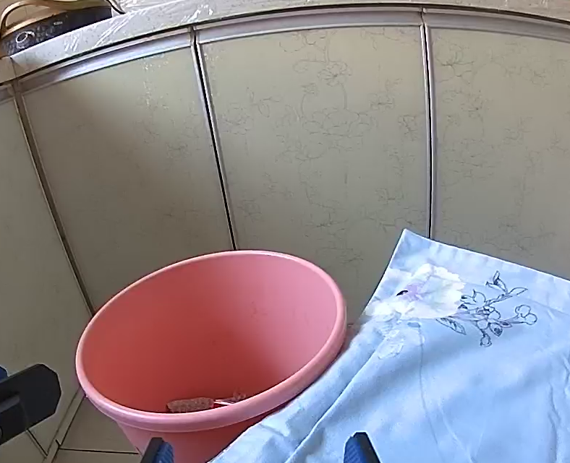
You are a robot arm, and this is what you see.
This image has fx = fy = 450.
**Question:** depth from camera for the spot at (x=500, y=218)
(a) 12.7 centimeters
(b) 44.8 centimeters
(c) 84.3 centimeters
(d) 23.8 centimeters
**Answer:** (c) 84.3 centimeters

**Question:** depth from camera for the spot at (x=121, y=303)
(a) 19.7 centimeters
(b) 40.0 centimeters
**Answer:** (b) 40.0 centimeters

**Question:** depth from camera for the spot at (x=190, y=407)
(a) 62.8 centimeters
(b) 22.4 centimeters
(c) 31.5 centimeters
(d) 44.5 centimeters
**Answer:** (d) 44.5 centimeters

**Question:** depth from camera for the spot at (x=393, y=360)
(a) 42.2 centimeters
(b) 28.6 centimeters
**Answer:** (b) 28.6 centimeters

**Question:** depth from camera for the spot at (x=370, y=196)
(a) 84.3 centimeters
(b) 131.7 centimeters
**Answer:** (a) 84.3 centimeters

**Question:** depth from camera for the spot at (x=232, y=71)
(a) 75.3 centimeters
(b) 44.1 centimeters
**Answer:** (a) 75.3 centimeters

